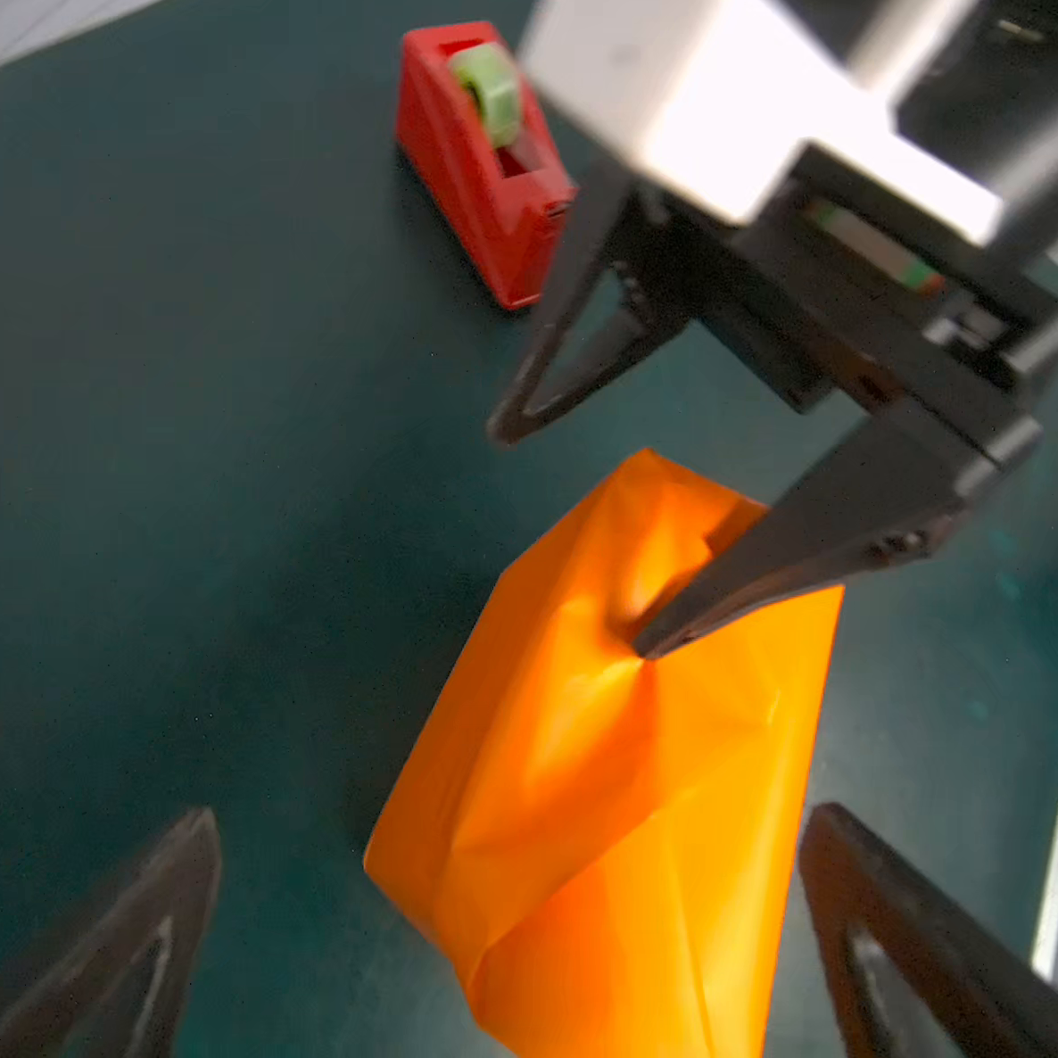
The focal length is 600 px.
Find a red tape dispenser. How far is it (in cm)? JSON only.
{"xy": [483, 164], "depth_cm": 32.8}
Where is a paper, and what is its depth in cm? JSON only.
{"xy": [606, 774], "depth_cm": 13.8}
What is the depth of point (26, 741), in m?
0.228
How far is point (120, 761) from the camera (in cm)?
23.3
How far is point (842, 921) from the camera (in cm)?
8.6
